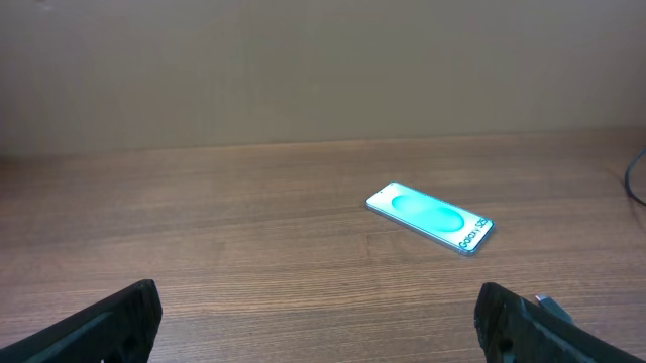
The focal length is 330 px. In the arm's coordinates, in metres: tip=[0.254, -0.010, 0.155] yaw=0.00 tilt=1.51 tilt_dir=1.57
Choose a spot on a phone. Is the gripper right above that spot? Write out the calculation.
Phone: pixel (438, 220)
Going straight down, the gripper lands: below the picture
Gap right in the picture ≈ 0.135 m
Gap up in the picture ≈ 0.252 m
Picture right, in the arm's axes = (cos(yaw), sin(yaw)) = (cos(0.00), sin(0.00)) = (1.000, 0.000)
Picture up, in the arm's axes = (-sin(yaw), cos(yaw)) = (0.000, 1.000)
Move = gap right × picture right + gap up × picture up = 0.135 × (1.000, 0.000) + 0.252 × (0.000, 1.000) = (0.135, 0.252) m
Target = tip + move = (0.254, -0.010) + (0.135, 0.252) = (0.389, 0.242) m
Length of the move = √(0.135² + 0.252²) = 0.286 m
Lined up (within 0.02 m)? 0.286 ≥ 0.02, so no
